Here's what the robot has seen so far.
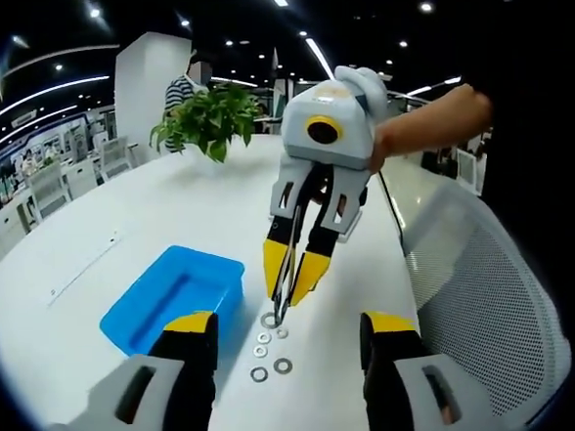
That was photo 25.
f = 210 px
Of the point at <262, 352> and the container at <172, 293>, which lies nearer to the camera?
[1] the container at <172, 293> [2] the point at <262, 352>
[2]
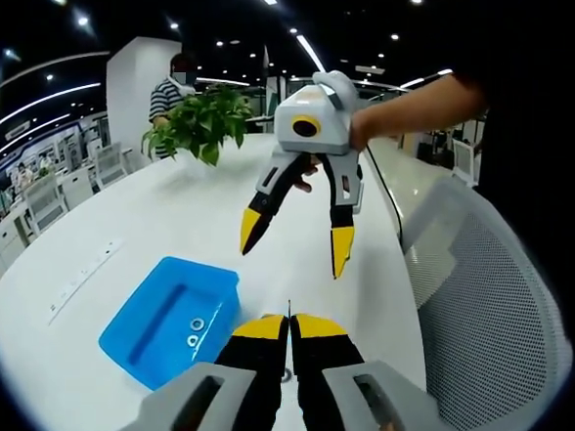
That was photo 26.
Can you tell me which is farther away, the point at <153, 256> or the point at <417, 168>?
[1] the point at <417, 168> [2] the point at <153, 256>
[1]
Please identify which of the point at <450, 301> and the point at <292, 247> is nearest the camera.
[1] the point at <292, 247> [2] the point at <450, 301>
[2]
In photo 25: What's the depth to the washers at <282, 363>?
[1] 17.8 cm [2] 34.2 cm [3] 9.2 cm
[1]
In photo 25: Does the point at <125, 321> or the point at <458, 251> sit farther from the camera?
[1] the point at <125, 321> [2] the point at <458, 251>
[2]
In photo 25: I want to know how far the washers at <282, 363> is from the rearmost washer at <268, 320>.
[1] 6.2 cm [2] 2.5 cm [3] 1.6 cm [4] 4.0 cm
[1]
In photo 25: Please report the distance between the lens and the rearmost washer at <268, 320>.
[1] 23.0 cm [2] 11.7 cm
[1]
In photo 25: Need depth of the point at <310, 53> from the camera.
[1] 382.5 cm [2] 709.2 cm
[1]
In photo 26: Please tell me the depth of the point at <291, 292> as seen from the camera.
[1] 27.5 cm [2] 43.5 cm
[1]
